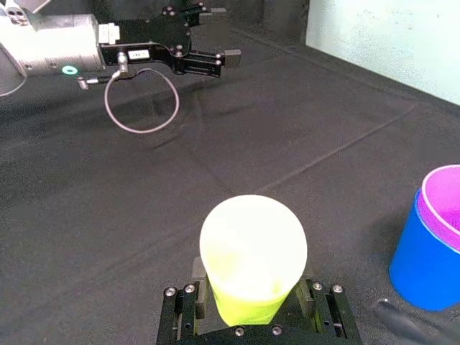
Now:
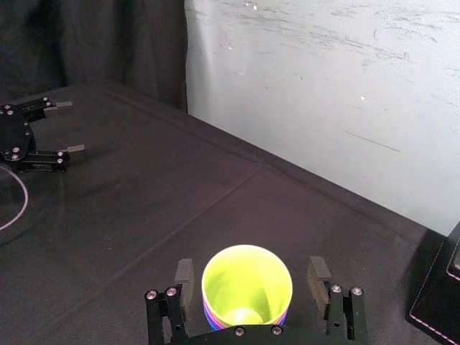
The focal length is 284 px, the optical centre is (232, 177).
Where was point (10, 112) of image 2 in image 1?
[172, 13]
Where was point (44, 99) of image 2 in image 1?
[200, 4]
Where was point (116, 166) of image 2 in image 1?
[249, 92]
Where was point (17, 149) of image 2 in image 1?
[180, 46]
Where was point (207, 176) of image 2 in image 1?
[351, 109]
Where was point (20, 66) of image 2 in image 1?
out of view
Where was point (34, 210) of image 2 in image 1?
[178, 121]
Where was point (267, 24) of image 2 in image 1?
out of view
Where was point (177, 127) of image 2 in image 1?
[309, 62]
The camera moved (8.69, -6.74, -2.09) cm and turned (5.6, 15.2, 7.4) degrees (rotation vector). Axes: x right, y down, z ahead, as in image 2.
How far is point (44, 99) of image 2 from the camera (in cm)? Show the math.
Same point in image 1: (200, 4)
Lens distortion: small
With the camera's turn undone = (200, 4) rotated by (-5.6, -15.2, -7.4) degrees = (102, 39)
Parallax in y = 39 − 99 = -60 px
Pixels from centre = 39 − 177 = -138 px
Depth = (focal length × move down − pixels from centre × move ahead) ÷ parallax = (284 × (-6.74) − (-138) × (-2.09)) ÷ (-60) = (-1914.16 − 288.42) ÷ (-60) = -2202.58 ÷ (-60) = 36.7 cm
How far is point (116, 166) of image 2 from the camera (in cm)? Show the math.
Same point in image 1: (249, 92)
Lens distortion: small
With the camera's turn undone = (249, 92) rotated by (-5.6, -15.2, -7.4) degrees = (164, 123)
Parallax in x = 164 − 116 = 48 px
Pixels from centre = 164 − 232 = -68 px
Depth = (focal length × move right − pixels from centre × move ahead) ÷ parallax = (284 × 8.69 − (-68) × (-2.09)) ÷ 48 = (2467.96 − 142.12) ÷ 48 = 2325.84 ÷ 48 = 48.5 cm
